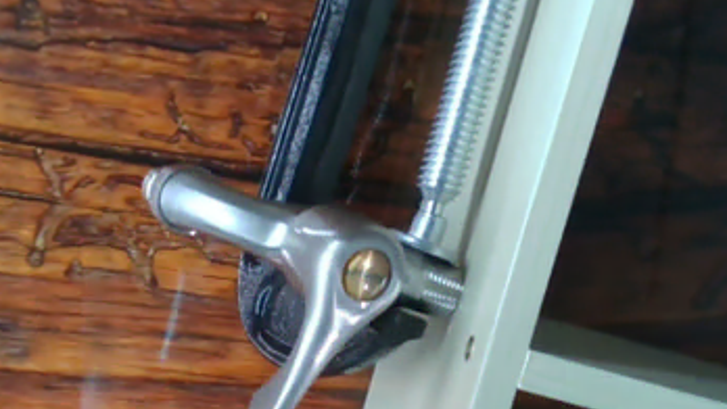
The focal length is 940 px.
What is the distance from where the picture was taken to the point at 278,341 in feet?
1.206

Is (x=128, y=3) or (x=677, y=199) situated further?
(x=677, y=199)

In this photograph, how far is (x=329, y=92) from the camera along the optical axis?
38.6cm

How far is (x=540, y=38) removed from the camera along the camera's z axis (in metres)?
0.307

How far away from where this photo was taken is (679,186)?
44.7cm

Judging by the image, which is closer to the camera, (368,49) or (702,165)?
(368,49)

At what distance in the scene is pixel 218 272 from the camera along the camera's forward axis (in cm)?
42.6

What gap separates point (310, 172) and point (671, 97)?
179 millimetres

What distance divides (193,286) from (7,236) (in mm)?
85

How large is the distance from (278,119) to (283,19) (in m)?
0.044

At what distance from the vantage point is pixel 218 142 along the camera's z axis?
1.388 feet

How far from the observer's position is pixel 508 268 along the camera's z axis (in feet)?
0.877

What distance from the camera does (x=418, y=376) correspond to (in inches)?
13.28

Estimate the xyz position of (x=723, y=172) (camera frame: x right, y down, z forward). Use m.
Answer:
(0.168, -0.015, 0.448)

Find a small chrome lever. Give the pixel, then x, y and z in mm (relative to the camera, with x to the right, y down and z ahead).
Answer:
[322,324], at (-11, 32, 251)

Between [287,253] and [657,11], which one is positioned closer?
[287,253]

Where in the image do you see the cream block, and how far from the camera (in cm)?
(537, 205), 26.4 cm

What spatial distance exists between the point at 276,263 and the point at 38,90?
7.56 inches

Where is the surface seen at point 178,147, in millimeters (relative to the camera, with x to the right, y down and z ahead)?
(-83, -26, 421)

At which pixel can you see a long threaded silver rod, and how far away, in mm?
(483, 36), 310 mm
